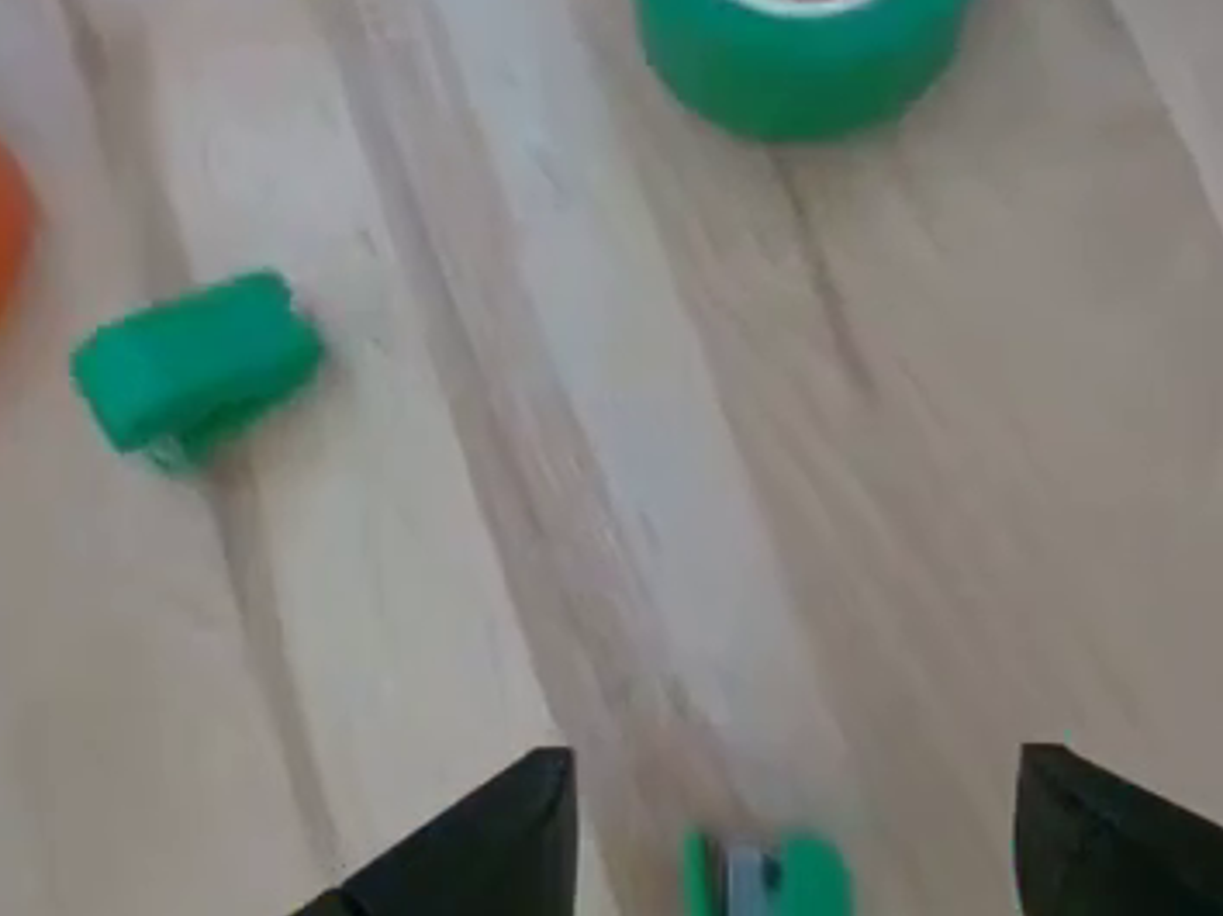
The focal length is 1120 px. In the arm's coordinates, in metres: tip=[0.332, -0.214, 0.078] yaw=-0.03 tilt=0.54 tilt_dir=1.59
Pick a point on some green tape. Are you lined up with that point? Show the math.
Green tape: at (796, 70)
Going straight down, the gripper lands at: (765, 794)
Offset right in the image ≈ 0.007 m
Offset up in the image ≈ 0.118 m
Image right, in the arm's axes = (cos(yaw), sin(yaw)) = (cos(-0.03), sin(-0.03)) = (1.000, -0.030)
Image up, in the arm's axes = (-sin(yaw), cos(yaw)) = (0.030, 1.000)
Move = offset right · image right + offset up · image up = 0.007 · (1.000, -0.030) + 0.118 · (0.030, 1.000) = (0.011, 0.118) m
New position = tip + move = (0.332, -0.214) + (0.011, 0.118) = (0.343, -0.096) m
Distance to move = √(0.011² + 0.118²) = 0.119 m
Lined up (within 0.02 m)? 0.119 ≥ 0.02, so no
